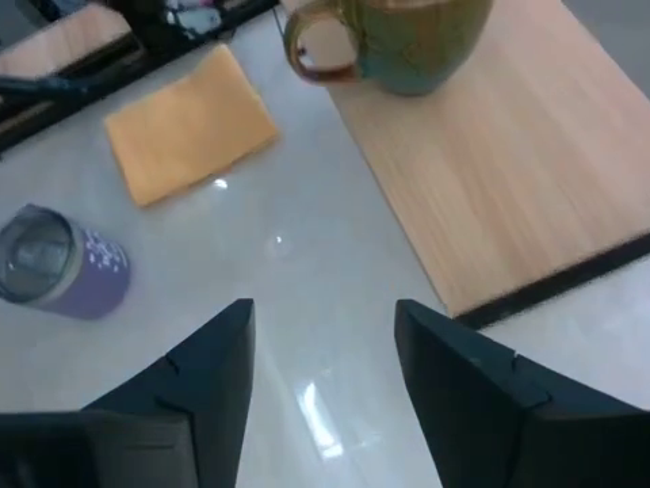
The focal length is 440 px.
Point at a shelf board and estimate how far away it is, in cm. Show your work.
Position in the image: (540, 149)
Endpoints: (396, 217), (642, 93)
Apparent size = √((642 − 396)² + (217 − 93)²) = 275 px
Actual size ≈ 19.6 cm
Depth = focal length × actual size / apparent size = 440 × 19.6 / 275 = 31.4 cm
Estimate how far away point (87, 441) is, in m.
0.033
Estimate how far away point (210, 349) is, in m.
0.075
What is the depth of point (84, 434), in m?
0.033
